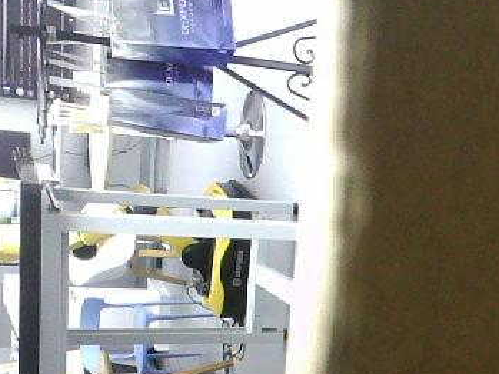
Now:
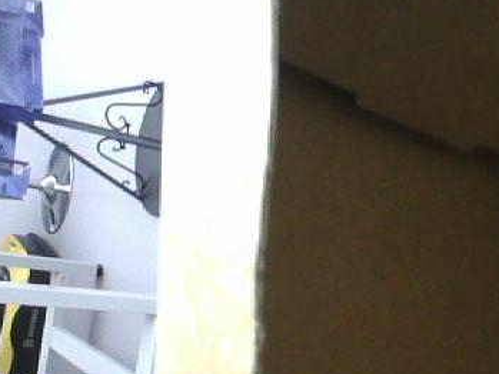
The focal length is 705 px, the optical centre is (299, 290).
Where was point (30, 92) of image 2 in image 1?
[223, 34]
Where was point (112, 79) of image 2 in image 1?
[297, 12]
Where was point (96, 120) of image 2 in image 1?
[285, 56]
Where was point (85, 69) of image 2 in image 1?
[270, 7]
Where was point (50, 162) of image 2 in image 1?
[245, 107]
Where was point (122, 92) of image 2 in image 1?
[308, 25]
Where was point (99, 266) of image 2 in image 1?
[295, 204]
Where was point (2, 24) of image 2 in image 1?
out of view
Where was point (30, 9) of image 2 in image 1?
out of view
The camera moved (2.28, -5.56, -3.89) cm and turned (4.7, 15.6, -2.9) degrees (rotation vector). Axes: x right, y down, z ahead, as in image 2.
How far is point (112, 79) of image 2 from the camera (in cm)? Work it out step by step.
In image 1: (297, 12)
Lens distortion: small
Corrected for the turn = (297, 12) rotated by (-4.7, -15.6, 2.9) degrees = (116, 64)
Disparity in y = 64 − 79 = -15 px
Pixels from centre = 64 − 290 = -226 px
Depth = (focal length × move down − pixels from centre × move ahead) / disparity = (705 × (-5.56) − (-226) × (-3.89)) / (-15) = (-3919.8 − 879.14) / (-15) = -4798.94 / (-15) = 319.9 cm
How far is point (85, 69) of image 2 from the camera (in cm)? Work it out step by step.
In image 1: (270, 7)
Lens distortion: small
Corrected for the turn = (270, 7) rotated by (-4.7, -15.6, 2.9) degrees = (88, 55)
Disparity in y = 55 − 69 = -14 px
Pixels from centre = 55 − 290 = -235 px
Depth = (focal length × move down − pixels from centre × move ahead) / disparity = (705 × (-5.56) − (-235) × (-3.89)) / (-14) = (-3919.8 − 914.15) / (-14) = -4833.95 / (-14) = 345.3 cm
